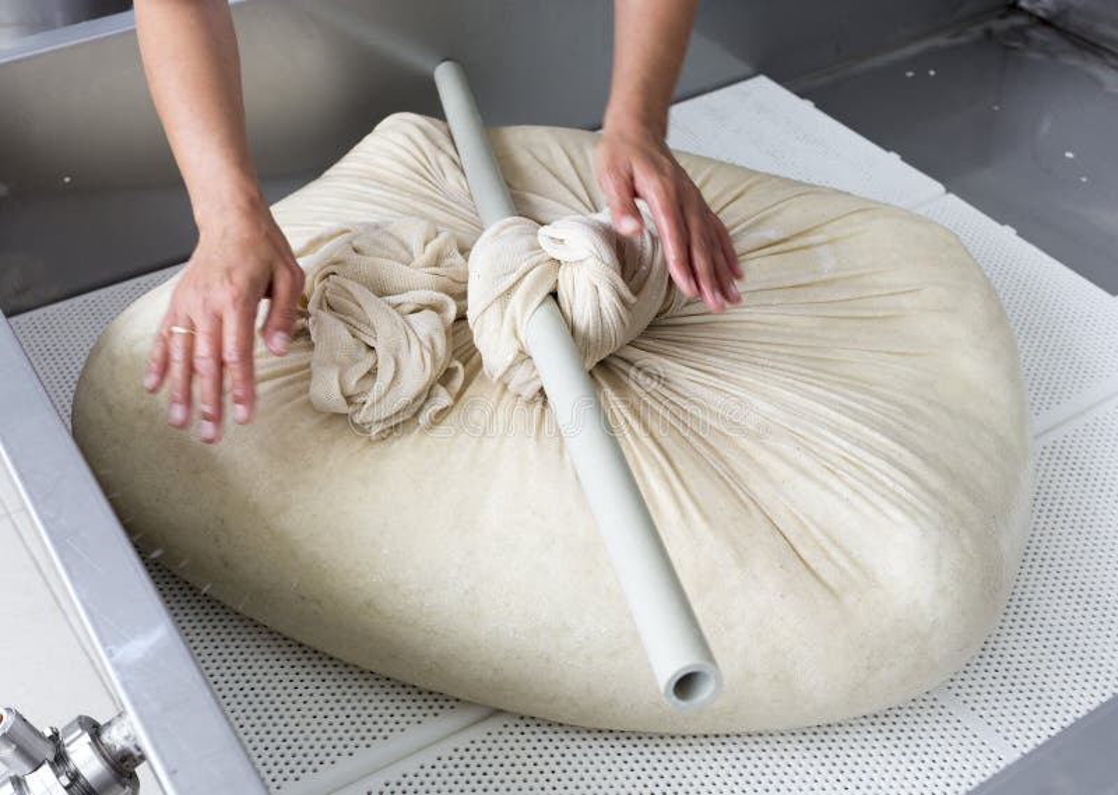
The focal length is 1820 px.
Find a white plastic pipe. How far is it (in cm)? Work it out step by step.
Location: (591, 442)
Endpoints: (440, 67), (698, 704)
Size in pixels = sqrt((698 - 440)^2 + (704 - 67)^2) = 687 px
Real size ≈ 45.0 cm
Distance = focal length * real size / size in pixels = 1820 * 45.0 / 687 = 119.2 cm
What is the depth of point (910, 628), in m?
1.351
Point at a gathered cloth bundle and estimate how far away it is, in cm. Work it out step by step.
Location: (709, 415)
Endpoints: (80, 408), (1030, 471)
Size in pixels = sqrt((1030 - 80)^2 + (471 - 408)^2) = 952 px
Real size ≈ 72.5 cm
Distance = focal length * real size / size in pixels = 1820 * 72.5 / 952 = 138.6 cm
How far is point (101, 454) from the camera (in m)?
1.445
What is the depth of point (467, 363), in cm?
143.3
